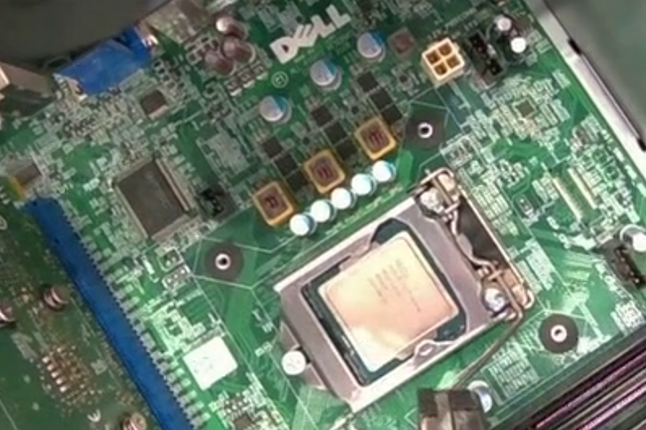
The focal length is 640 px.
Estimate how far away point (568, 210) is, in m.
0.204
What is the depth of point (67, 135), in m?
0.205
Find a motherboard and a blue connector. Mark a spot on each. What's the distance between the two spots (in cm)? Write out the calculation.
Motherboard: at (359, 195), depth ≈ 20.0 cm
Blue connector: at (99, 70), depth ≈ 19.3 cm
Gap across the image ≈ 8.7 cm
Depth gap = 20.0 - 19.3 = 0.7 cm
Straight-line distance = √(gap across the image² + depth gap²) = √(8.7² + 0.7²) = 8.7 cm
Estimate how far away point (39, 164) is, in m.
0.204
